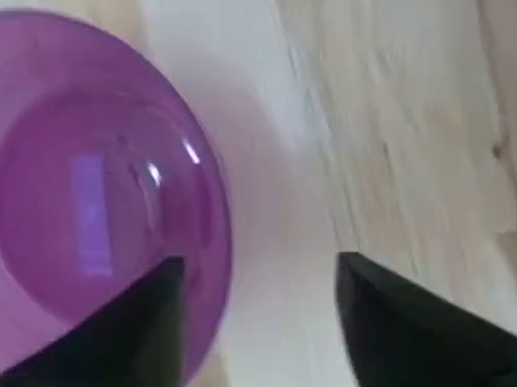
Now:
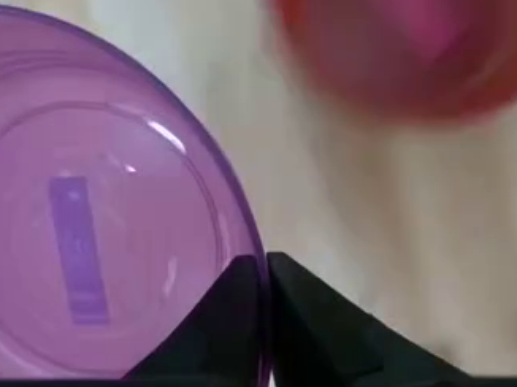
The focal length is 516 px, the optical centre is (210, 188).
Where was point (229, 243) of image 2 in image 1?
moved
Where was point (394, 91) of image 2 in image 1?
out of view
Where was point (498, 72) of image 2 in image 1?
out of view
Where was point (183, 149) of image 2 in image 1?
moved
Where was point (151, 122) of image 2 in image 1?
moved
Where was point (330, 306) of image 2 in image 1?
on the gripper
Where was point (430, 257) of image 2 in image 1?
out of view
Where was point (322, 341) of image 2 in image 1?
on the gripper
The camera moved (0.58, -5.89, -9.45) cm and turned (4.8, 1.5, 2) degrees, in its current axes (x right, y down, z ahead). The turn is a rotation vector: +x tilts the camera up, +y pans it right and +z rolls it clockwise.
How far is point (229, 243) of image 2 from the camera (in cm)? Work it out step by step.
Match in image 1: it moved, so can't triangulate
Estimated depth ≈ 13.0 cm
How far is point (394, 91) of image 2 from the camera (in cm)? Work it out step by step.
Match in image 1: out of view, so can't triangulate
Estimated depth ≈ 23.5 cm
